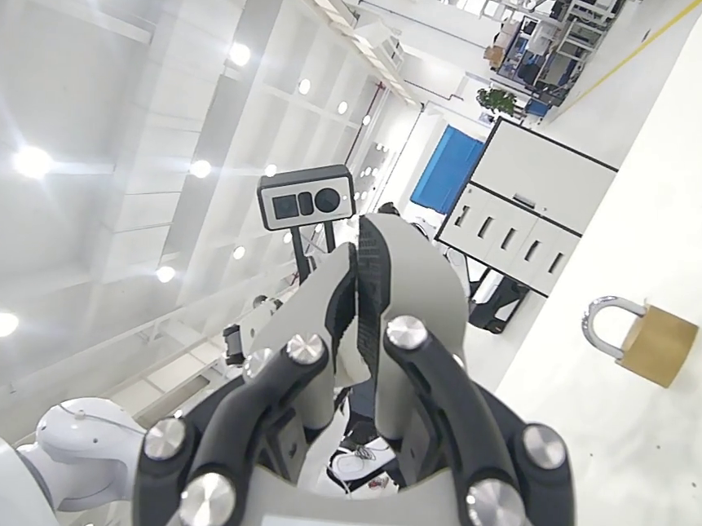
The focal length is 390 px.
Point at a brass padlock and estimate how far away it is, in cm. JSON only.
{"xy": [654, 343], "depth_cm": 25.9}
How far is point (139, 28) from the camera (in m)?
3.375
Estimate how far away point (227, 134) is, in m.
4.939
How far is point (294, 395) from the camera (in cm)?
9.3
